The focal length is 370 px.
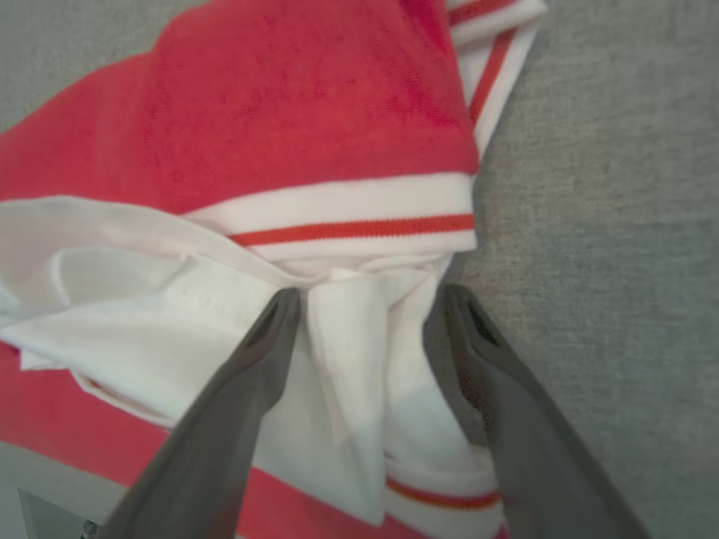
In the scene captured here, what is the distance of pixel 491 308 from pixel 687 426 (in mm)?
50

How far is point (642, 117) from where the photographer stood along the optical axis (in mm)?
78

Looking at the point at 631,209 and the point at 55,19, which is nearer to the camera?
the point at 631,209

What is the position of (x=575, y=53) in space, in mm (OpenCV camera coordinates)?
(49, -49, 82)

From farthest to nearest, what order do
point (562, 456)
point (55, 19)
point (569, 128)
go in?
1. point (55, 19)
2. point (569, 128)
3. point (562, 456)

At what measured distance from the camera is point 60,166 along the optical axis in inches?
5.60

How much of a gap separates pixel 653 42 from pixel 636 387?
3.02 inches

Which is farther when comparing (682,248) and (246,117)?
(246,117)

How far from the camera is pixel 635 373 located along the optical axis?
8.3 cm

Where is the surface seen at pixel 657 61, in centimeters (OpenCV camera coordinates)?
(6.4, -4.5, 7.7)

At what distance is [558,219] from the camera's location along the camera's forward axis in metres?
0.086

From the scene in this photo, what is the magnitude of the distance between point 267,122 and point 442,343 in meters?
0.081

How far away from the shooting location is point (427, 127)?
0.089 metres

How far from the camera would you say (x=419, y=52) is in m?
0.088

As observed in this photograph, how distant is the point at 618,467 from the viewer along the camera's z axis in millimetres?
87

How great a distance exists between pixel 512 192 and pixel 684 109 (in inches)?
1.49

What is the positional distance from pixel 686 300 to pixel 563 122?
0.048 m

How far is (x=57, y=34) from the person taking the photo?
0.161 meters

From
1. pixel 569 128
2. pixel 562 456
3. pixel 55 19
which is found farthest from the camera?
pixel 55 19

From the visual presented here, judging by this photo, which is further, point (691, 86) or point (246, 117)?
point (246, 117)

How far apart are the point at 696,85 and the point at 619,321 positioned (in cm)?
5.3

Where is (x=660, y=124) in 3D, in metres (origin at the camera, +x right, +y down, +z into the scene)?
(0.065, -0.031, 0.077)

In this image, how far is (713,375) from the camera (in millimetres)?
78
